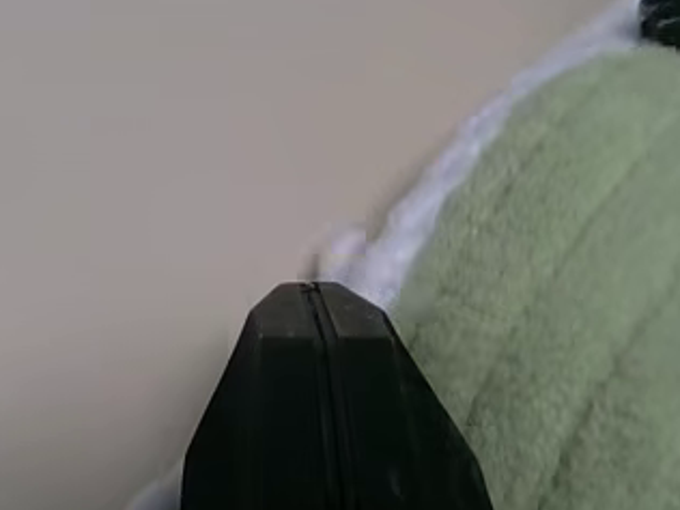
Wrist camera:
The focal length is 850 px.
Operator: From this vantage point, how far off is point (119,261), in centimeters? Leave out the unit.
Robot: 15.6
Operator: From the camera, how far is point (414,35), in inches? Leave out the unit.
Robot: 8.1
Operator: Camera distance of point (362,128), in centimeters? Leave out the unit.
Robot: 18.4
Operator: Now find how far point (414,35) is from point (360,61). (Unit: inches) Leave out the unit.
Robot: 0.7
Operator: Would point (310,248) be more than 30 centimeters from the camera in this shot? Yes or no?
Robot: No
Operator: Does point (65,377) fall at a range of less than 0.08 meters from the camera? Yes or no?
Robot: No
